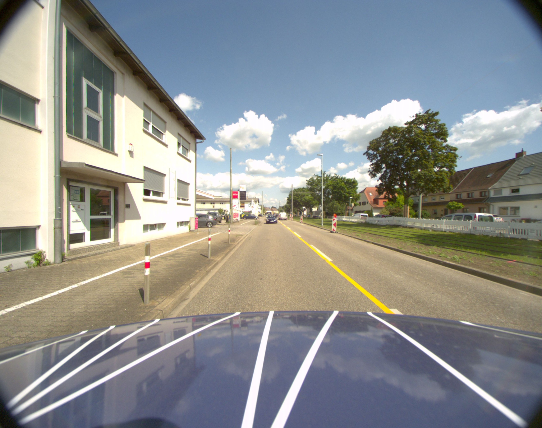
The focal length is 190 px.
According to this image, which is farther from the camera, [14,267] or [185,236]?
[185,236]

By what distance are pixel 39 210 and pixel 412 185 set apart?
3113 cm

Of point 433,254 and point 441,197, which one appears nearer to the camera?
point 433,254

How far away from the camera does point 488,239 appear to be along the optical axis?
12188 millimetres

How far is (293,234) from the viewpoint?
1443 centimetres

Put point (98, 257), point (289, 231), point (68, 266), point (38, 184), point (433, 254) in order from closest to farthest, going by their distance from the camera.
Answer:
1. point (38, 184)
2. point (68, 266)
3. point (98, 257)
4. point (433, 254)
5. point (289, 231)

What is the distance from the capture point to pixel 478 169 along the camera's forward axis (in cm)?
3425

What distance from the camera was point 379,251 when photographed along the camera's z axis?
8.67 m

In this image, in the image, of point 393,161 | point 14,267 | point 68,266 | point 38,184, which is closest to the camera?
point 14,267

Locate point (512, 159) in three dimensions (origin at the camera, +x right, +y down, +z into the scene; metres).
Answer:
(37.36, -8.74, 29.52)

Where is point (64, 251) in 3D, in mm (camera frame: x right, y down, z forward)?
(-5985, 1017, 5489)

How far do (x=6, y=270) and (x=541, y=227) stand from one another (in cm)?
2163

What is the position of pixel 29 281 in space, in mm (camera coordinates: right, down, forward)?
(-5386, 1450, 4222)

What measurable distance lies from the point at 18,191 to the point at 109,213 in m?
2.73

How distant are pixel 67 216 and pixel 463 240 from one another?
65.9 ft

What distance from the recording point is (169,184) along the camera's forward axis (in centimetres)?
1110

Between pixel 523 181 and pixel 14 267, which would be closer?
pixel 14 267

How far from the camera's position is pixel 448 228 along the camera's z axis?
52.1ft

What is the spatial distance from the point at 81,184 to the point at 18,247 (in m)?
2.26

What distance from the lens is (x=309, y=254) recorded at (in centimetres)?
764

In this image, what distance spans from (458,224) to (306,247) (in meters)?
14.4

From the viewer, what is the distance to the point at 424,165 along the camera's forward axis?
1888cm

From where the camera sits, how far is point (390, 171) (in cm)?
2494
